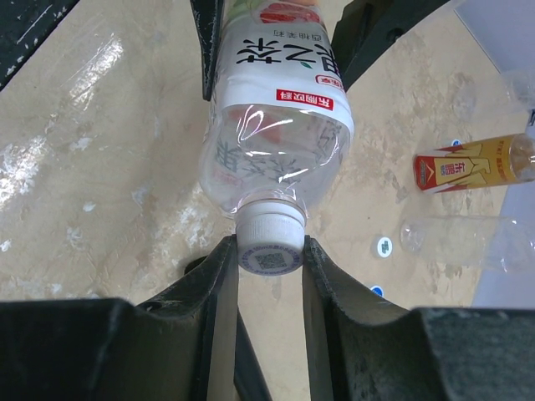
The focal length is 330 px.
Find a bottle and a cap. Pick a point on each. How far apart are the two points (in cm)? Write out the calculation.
Bottle: pixel (279, 135), depth ≈ 14.4 cm
Cap: pixel (270, 225), depth ≈ 13.0 cm
Offset across the image ≈ 3.9 cm
Depth offset = 14.4 − 13.0 = 1.4 cm
Total distance = √(offset across the image² + depth offset²) = √(3.9² + 1.4²) = 4.1 cm
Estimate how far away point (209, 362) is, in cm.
6.9
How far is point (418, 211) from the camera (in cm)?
51.4
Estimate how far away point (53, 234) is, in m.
0.291
